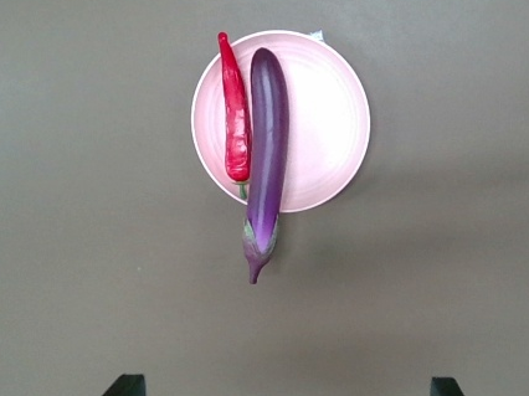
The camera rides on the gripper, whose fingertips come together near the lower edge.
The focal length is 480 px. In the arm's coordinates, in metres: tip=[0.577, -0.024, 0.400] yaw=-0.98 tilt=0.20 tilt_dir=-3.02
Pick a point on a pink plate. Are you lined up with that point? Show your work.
Pink plate: at (324, 118)
Going straight down, the gripper lands at: (342, 169)
Error right in the image ≈ -0.020 m
Error up in the image ≈ 0.056 m
Image right, in the arm's axes = (cos(yaw), sin(yaw)) = (cos(-0.98), sin(-0.98)) = (0.557, -0.830)
Image up, in the arm's axes = (-sin(yaw), cos(yaw)) = (0.830, 0.557)
Move = error right * image right + error up * image up = -0.020 * (0.557, -0.830) + 0.056 * (0.830, 0.557) = (0.035, 0.048) m
New position = tip + move = (0.577, -0.024) + (0.035, 0.048) = (0.612, 0.024) m
Distance to move = sqrt(0.035^2 + 0.048^2) = 0.059 m
Lined up (within 0.02 m)? 0.059 >= 0.02, so no
